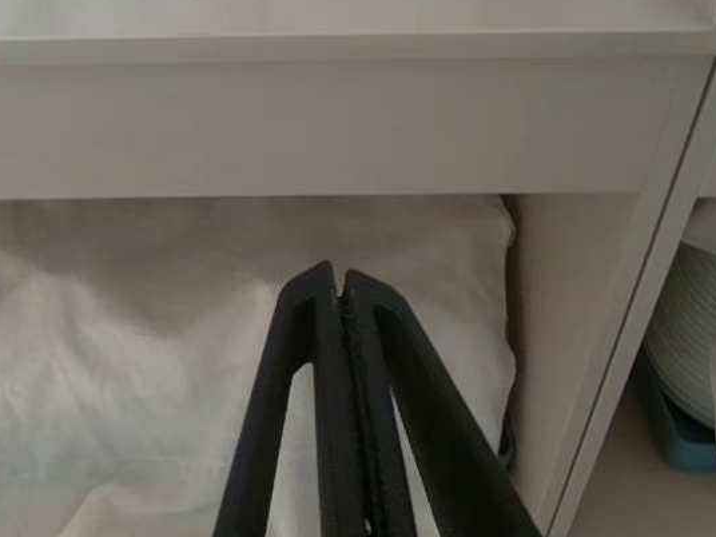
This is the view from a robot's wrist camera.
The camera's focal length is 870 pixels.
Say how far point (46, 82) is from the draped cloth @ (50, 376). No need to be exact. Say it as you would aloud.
thirty-five centimetres
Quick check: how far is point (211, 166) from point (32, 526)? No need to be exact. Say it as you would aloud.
forty-five centimetres
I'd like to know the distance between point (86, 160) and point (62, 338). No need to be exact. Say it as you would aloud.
twenty-eight centimetres
